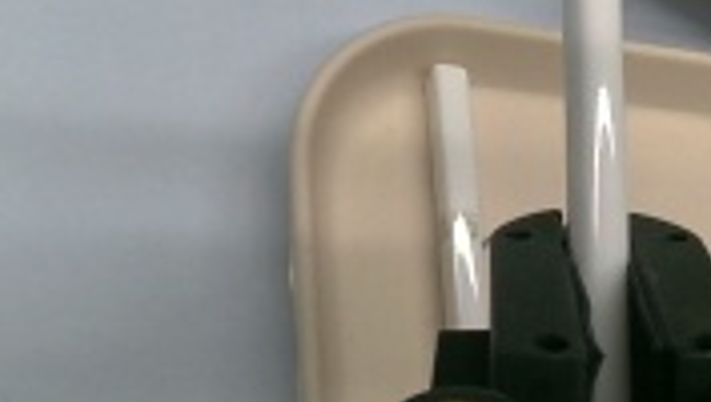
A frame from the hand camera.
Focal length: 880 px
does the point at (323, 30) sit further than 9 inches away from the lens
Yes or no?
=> No.
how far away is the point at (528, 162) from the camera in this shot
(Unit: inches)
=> About 6.7 inches.
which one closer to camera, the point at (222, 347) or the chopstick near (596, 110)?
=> The chopstick near (596, 110), it seems.
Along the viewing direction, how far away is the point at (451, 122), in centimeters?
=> Around 16.6 centimeters.
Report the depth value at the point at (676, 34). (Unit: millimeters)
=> Its depth is about 202 millimeters.
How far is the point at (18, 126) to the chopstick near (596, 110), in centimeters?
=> About 9.5 centimeters, straight-line.
